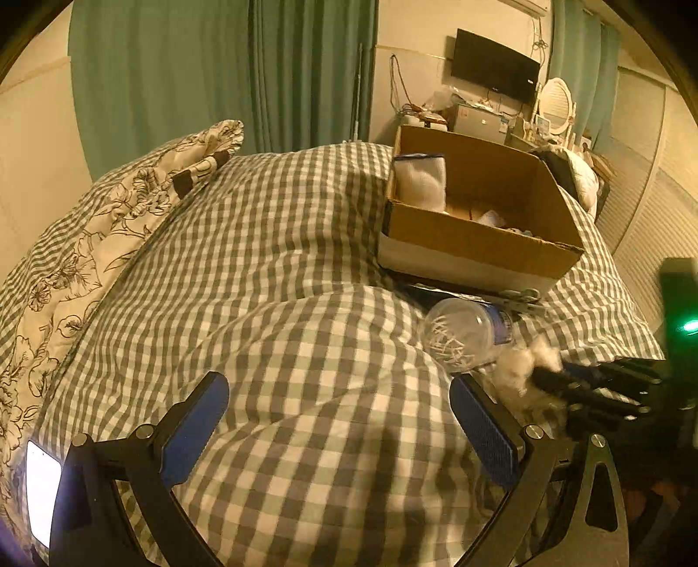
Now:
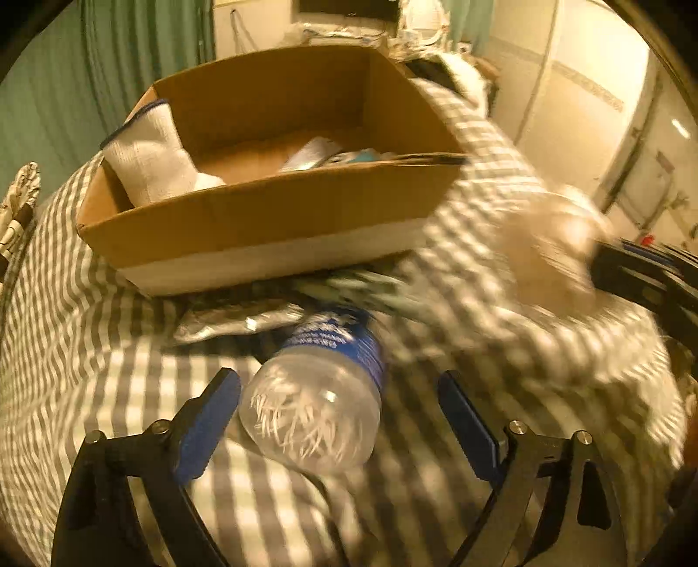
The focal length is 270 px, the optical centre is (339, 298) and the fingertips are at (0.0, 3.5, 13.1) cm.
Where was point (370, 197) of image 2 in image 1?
[539, 259]
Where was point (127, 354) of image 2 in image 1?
[375, 291]
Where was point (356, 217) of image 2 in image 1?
[528, 267]
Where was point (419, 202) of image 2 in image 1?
[556, 270]
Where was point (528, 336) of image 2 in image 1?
[592, 354]
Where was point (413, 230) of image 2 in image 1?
[547, 284]
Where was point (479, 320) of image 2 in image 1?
[569, 342]
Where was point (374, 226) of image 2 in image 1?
[532, 274]
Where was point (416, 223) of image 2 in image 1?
[550, 281]
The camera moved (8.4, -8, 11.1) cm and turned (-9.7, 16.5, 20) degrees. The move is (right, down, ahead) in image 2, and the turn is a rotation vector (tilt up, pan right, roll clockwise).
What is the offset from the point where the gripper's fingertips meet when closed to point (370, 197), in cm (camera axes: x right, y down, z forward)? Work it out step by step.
In image 1: (539, 259)
Lens distortion: too large to triangulate
Estimated depth ≈ 12.1 cm
Right of the camera ≈ 1.5 cm
Down from the camera ≈ -4.8 cm
Offset = (right, down, depth) − fingertips = (1.5, -4.8, 12.1) − (0.0, 3.5, 13.1) = (1.5, -8.3, -1.0) cm
Between the fingers? no
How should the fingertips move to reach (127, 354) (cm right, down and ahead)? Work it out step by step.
In image 1: (375, 291)
Lens distortion: too large to triangulate
Estimated depth ≈ 12.6 cm
Right of the camera ≈ -13.1 cm
Down from the camera ≈ 3.5 cm
Offset = (right, down, depth) − fingertips = (-13.1, 3.5, 12.6) − (0.0, 3.5, 13.1) = (-13.1, 0.0, -0.5) cm
Between the fingers? no
